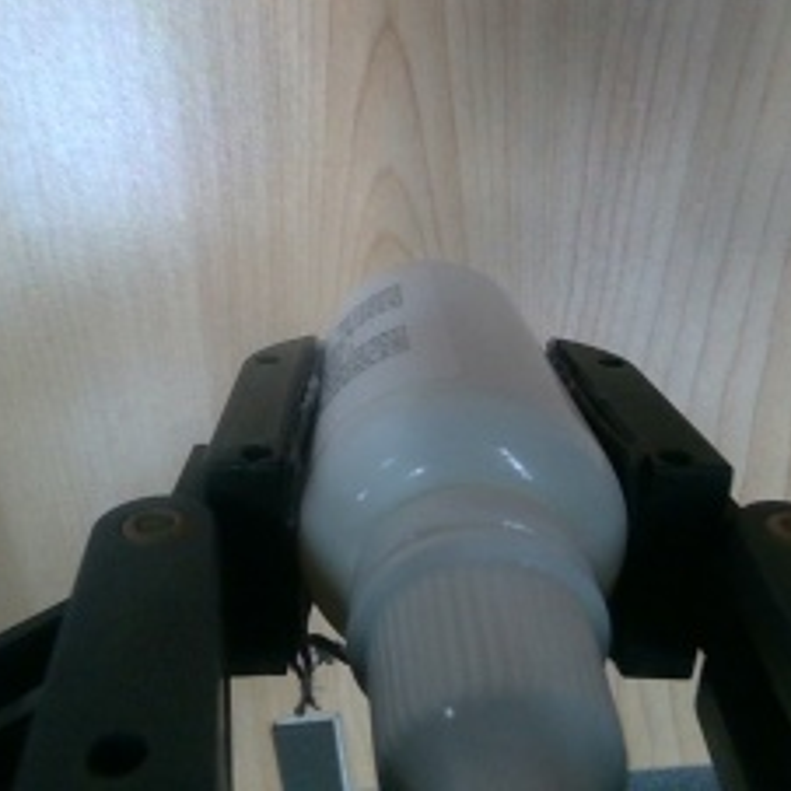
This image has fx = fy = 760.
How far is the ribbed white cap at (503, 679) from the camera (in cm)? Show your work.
Actual size ≈ 1.8 cm
Endpoints: (373, 697), (598, 666)
Size in pixels = √((598 - 373)² + (697 - 666)²) = 227 px
Depth = focal length · actual size / size in pixels = 760 · 1.8 / 227 = 6.0 cm
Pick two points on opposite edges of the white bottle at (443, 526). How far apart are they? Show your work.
Actual size ≈ 3.2 cm
Endpoints: (302, 526), (624, 526)
Size in pixels = 624 - 302 = 322 px
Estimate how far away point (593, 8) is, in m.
0.162
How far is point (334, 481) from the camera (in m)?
0.075
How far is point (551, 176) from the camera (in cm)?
17.7
